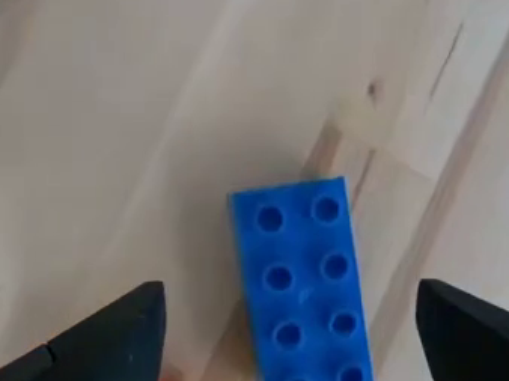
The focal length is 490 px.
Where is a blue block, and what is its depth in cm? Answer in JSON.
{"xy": [292, 217], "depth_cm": 13.9}
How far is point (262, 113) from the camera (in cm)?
15.6
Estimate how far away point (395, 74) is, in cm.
16.3
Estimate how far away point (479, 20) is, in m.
0.167
